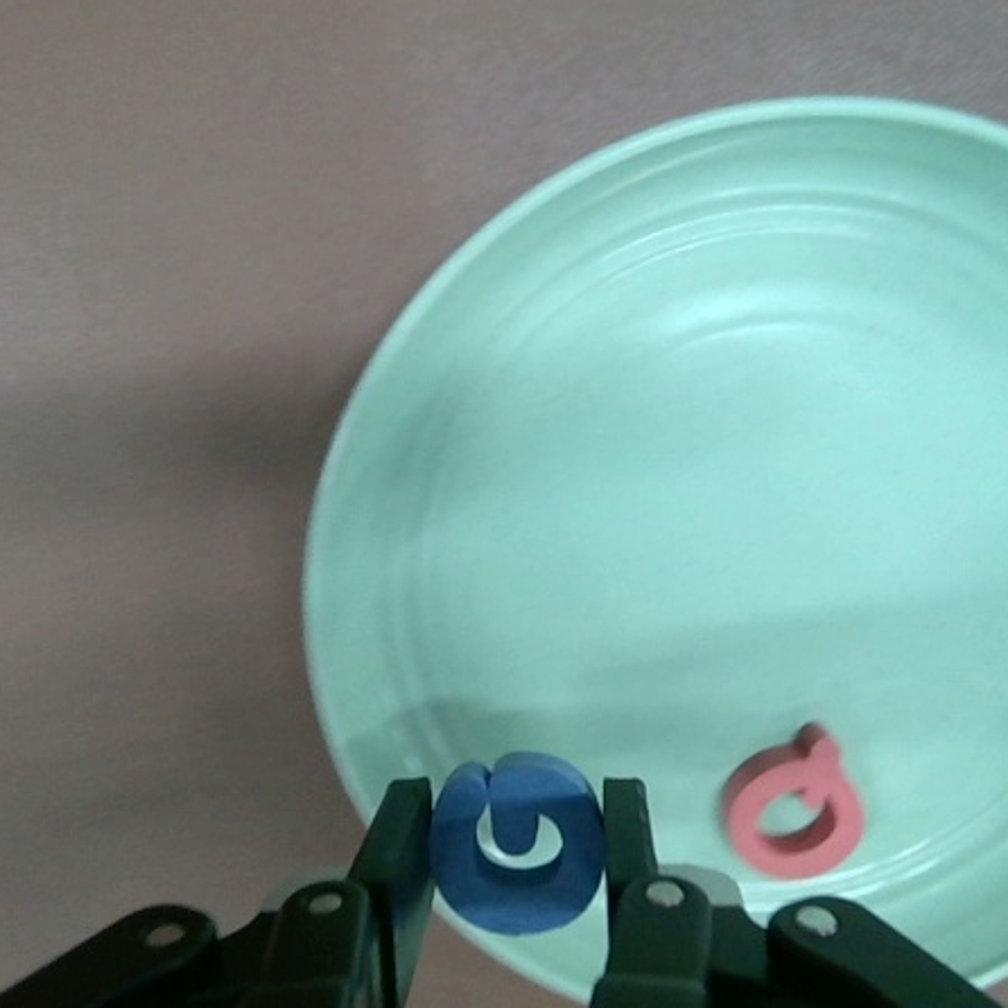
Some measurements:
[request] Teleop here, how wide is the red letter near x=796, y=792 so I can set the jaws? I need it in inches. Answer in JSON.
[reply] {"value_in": 1.2}
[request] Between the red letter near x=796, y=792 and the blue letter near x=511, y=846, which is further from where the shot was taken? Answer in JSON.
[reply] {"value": "red letter"}
